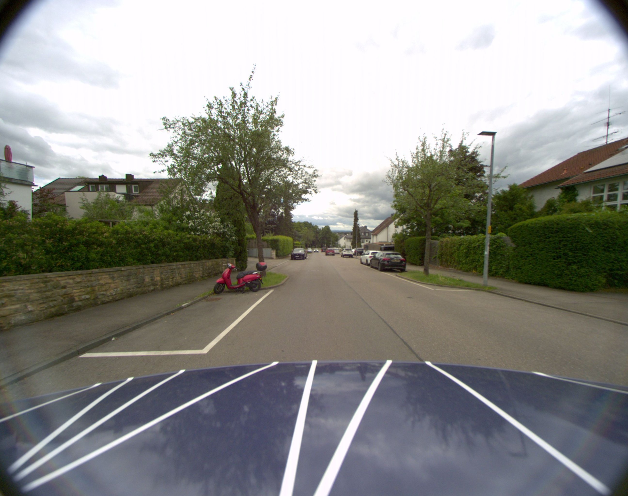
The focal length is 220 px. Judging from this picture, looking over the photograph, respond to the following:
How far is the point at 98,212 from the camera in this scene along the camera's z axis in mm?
14020

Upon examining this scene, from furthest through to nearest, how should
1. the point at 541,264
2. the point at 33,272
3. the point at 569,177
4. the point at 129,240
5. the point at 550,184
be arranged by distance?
the point at 550,184, the point at 569,177, the point at 541,264, the point at 129,240, the point at 33,272

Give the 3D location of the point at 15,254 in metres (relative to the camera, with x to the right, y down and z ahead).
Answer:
(-5.74, 0.09, 4.22)

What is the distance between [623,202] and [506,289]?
1065 centimetres

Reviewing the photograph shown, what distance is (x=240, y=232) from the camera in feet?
50.8

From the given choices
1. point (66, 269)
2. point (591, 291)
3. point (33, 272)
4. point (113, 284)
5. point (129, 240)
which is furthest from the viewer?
point (591, 291)

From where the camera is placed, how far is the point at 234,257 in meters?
15.4

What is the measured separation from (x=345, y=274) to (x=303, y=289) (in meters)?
6.48

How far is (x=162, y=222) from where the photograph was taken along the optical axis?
531 inches

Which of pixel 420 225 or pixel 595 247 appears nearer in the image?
pixel 595 247

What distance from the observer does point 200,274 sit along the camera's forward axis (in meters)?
10.6

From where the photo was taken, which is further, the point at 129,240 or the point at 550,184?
the point at 550,184

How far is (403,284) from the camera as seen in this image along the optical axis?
11041 millimetres

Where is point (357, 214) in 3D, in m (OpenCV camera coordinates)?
(12.54, -10.46, 65.12)

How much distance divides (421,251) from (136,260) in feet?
61.8

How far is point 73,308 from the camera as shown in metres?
5.11

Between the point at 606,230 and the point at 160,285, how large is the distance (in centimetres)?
1497

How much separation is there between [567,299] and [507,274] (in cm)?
383

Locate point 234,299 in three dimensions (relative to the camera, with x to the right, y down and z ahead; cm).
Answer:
(-282, 171, 768)

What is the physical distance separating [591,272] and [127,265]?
48.7ft

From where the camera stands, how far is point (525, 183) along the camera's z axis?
21031 mm

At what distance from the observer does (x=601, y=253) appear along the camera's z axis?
711 cm

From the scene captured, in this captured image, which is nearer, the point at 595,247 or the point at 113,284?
the point at 113,284
